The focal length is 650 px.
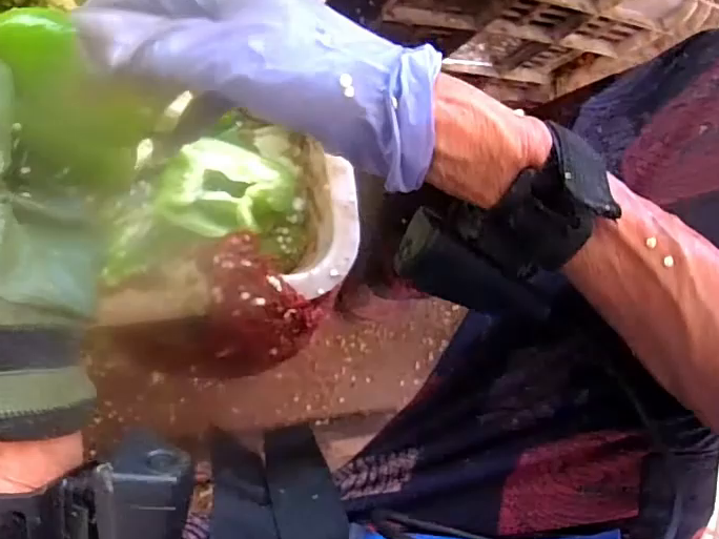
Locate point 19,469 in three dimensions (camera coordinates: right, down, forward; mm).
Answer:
(-116, 69, 193)

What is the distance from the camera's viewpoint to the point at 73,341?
21.5cm

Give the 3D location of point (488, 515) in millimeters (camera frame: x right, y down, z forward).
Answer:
(68, 112, 292)

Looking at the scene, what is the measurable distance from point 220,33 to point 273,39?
1.8cm

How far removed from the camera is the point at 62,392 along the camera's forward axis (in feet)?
0.68

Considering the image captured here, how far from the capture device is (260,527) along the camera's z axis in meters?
0.28

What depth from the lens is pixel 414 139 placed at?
0.22 meters

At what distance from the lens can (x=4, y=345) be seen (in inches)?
7.56

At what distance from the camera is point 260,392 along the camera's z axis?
635 millimetres

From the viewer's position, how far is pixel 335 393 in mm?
662

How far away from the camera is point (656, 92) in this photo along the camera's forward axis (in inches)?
14.19

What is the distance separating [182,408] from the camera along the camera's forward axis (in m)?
0.61

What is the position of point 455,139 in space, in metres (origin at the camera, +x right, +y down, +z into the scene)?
(0.036, -0.046, 0.227)
